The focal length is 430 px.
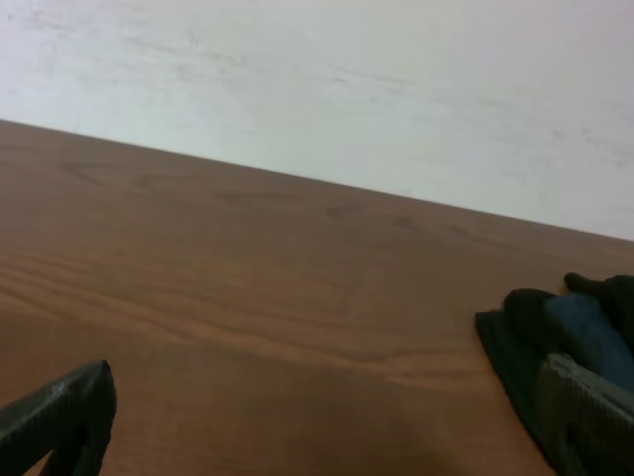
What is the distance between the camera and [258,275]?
1.318 ft

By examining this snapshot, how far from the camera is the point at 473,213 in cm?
59.7

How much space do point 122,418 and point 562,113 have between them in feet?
1.892

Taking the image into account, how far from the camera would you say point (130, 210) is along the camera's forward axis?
45.8 centimetres

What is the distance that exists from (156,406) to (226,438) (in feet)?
0.164

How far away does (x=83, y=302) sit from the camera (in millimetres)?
335

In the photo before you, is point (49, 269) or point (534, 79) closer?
point (49, 269)

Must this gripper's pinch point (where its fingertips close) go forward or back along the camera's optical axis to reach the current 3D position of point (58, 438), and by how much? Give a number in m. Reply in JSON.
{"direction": "back", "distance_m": 0.017}

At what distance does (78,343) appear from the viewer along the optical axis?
0.989ft

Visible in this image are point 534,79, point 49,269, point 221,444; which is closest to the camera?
point 221,444

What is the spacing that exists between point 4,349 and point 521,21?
0.590 metres

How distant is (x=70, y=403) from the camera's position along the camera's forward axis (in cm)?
8.1

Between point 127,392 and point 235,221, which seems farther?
point 235,221

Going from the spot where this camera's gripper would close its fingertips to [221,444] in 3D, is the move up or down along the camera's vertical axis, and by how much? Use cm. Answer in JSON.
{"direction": "down", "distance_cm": 9.0}

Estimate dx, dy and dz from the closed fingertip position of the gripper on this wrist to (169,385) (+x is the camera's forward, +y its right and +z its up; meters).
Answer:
(0.191, -0.099, -0.064)

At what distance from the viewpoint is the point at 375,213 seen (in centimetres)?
54.7

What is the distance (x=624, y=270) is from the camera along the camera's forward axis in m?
0.533

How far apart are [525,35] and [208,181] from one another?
421mm

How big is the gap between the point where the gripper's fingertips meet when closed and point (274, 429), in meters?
0.199

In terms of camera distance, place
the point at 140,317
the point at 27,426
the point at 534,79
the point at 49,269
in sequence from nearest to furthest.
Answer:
the point at 27,426
the point at 140,317
the point at 49,269
the point at 534,79

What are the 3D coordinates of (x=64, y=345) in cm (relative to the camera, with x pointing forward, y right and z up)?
(29.8, -17.6, -7.5)

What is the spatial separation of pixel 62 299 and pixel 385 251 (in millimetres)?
309

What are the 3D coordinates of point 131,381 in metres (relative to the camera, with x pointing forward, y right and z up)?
(0.283, -0.122, -0.095)

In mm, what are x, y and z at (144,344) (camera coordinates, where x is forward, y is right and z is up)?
(311, -125, -77)

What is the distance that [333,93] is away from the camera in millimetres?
545

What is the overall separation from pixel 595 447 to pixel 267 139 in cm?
55.0

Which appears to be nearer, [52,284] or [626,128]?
[52,284]
